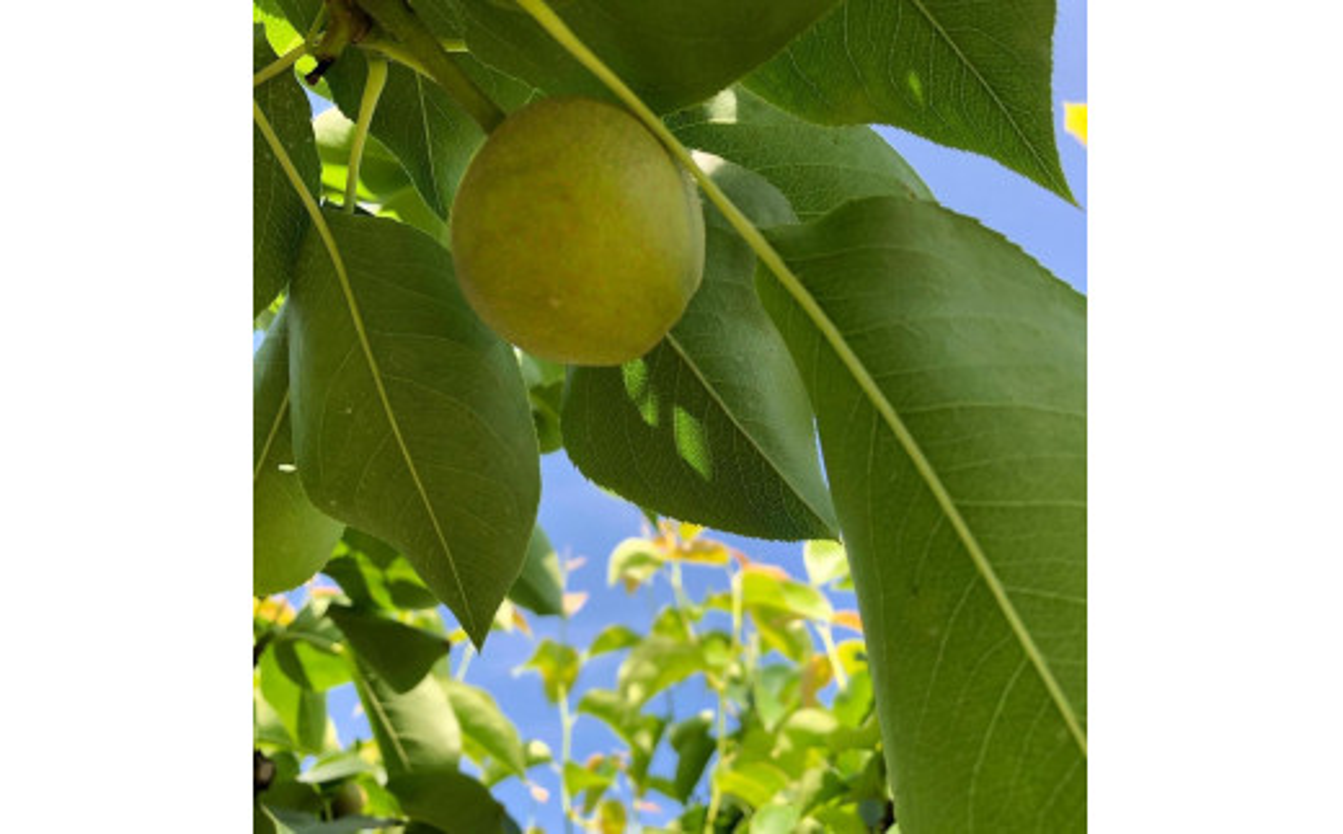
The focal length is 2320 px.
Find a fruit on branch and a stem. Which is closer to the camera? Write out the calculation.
Fruit on branch: at (577, 233), depth ≈ 37.4 cm
Stem: at (365, 127), depth ≈ 46.8 cm
Depths: 37.4 < 46.8
Answer: fruit on branch
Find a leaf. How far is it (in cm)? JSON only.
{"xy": [414, 414], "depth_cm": 44.7}
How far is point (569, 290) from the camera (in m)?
0.375
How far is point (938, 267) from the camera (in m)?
0.379
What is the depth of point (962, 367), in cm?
37.1
